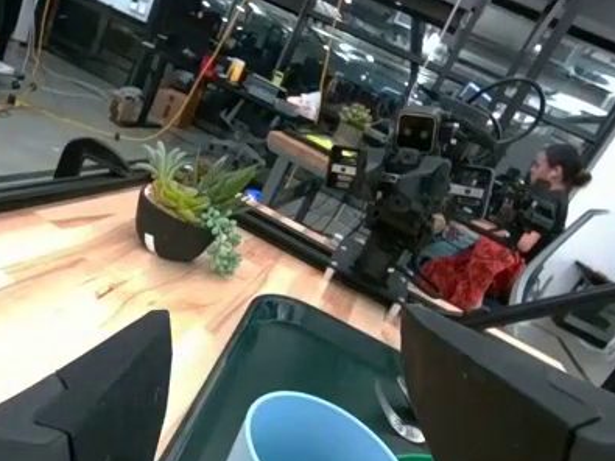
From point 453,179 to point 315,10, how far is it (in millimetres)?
4653

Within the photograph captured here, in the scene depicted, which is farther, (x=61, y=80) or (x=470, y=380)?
(x=61, y=80)

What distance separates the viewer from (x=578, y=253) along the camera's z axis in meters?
5.150

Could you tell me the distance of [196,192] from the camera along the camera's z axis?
1.837ft

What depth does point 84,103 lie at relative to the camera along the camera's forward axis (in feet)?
14.683

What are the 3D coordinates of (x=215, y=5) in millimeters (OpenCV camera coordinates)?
(-864, -2091, 4642)

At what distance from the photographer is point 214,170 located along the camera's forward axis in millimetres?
584

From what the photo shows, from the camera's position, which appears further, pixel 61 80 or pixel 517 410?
pixel 61 80

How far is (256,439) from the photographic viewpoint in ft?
0.756

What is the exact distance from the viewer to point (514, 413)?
2.83 inches

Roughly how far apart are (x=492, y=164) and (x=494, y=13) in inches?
195.12

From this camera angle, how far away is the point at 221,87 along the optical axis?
177.33 inches

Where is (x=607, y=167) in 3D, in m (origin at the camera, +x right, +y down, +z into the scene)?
(2.682, -0.566, 4.963)

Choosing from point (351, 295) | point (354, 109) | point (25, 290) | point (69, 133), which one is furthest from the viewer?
point (69, 133)

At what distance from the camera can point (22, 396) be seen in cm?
6.2

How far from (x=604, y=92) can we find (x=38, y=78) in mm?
5159

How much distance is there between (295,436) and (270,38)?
15.617 feet

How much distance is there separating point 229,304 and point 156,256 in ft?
0.332

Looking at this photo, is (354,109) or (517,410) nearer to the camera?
(517,410)

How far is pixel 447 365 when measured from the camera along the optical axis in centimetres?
8.8

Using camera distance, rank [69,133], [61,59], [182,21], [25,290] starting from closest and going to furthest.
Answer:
[25,290]
[69,133]
[182,21]
[61,59]

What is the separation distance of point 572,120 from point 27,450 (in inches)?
223.41

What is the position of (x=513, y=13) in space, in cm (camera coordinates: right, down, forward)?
(183.0, -196.6, 488.3)
